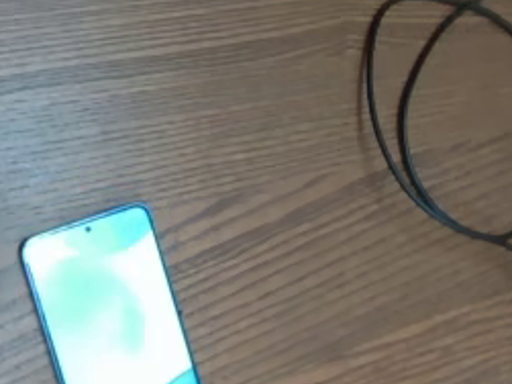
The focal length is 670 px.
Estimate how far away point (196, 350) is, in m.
0.40
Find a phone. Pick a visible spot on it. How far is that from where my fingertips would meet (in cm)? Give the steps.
Where the fingertips would meet: pixel (205, 377), depth ≈ 9.5 cm
Phone: pixel (94, 264), depth ≈ 36.7 cm
Ahead = object depth - fingertip depth = 36.7 - 9.5 = 27.2 cm
Right of the fingertips ≈ -6.4 cm
Down from the fingertips ≈ 3.4 cm
Total distance = √(ahead² + right² + down²) = √(27.2² + (-6.4)² + 3.4²) = 28.1 cm
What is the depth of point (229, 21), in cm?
43.4
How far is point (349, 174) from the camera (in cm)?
46.4
